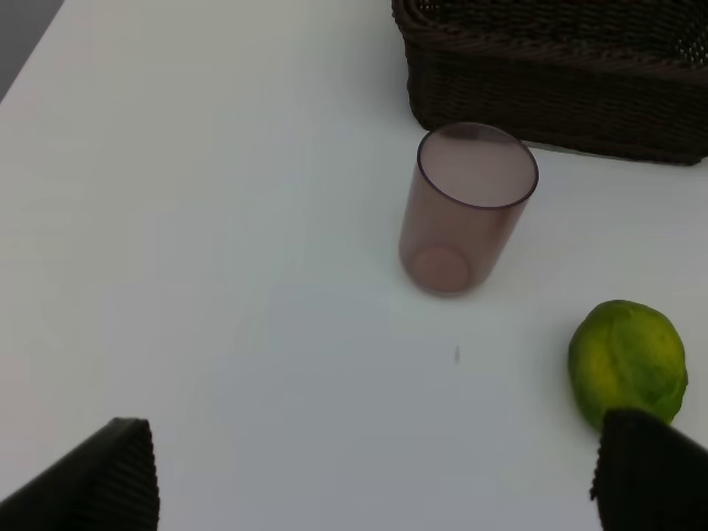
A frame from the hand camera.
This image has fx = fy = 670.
Query: Swiping the mauve cup toward the gripper: right or left, from the camera's view?
Result: left
Query: Were the mauve cup and the green fruit at (625, 353) swapped, would the camera then see the mauve cup to the right or left of the green fruit at (625, 353)?
Result: right
Query: Which image direction, right or left, takes a centred tool away from the green fruit at (625, 353)?
Result: left
Query: To slide the dark brown basket at (599, 76) away from the centre of the photo, which side of it should you push on, right or left?
Result: left
